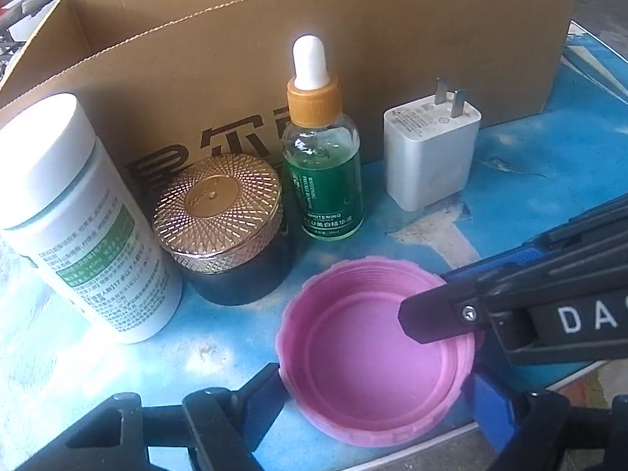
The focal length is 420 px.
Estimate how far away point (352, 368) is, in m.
0.16
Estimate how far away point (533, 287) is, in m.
0.09
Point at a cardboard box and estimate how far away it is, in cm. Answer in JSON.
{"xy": [315, 6], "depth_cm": 14.7}
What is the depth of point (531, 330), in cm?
10.1
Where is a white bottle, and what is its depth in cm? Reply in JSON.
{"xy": [75, 217], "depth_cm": 11.5}
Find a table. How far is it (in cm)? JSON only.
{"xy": [621, 128], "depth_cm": 27.6}
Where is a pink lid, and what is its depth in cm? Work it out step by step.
Location: (377, 356)
Opposite edges: (327, 269), (421, 435)
Apparent size = sqrt((421 - 327)**2 + (435 - 269)**2) = 191 px
Physical size ~ 7.2 cm
Distance = focal length * physical size / apparent size = 420 * 7.2 / 191 = 15.8 cm
